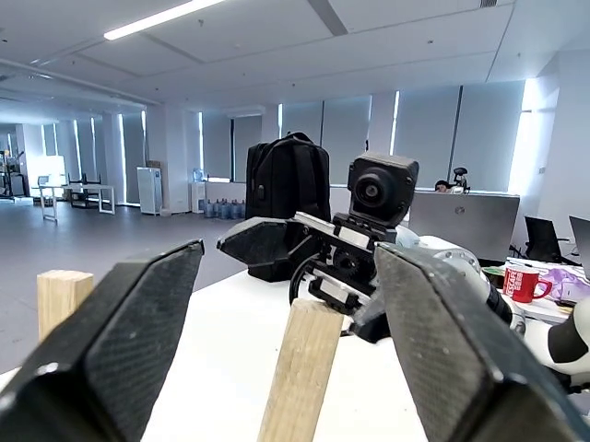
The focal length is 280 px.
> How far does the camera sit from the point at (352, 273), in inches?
7.8 in
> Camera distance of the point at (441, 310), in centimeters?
6.0 cm
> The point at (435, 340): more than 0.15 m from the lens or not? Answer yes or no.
no
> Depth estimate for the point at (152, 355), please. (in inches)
2.6 in
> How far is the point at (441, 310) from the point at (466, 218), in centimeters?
108.3 cm
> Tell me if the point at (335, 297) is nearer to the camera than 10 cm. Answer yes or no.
no
